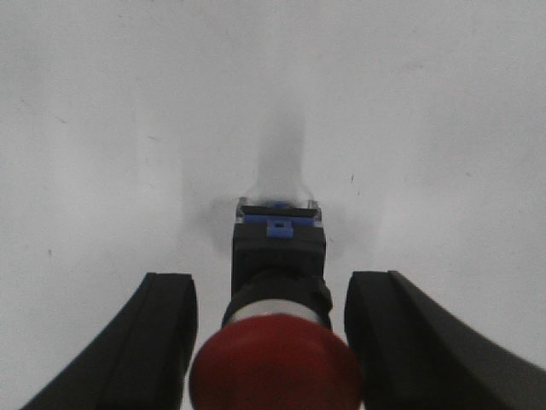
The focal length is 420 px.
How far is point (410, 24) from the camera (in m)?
0.145
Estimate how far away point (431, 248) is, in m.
0.175
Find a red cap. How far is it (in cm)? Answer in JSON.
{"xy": [279, 362], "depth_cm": 8.7}
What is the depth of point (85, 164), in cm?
15.5
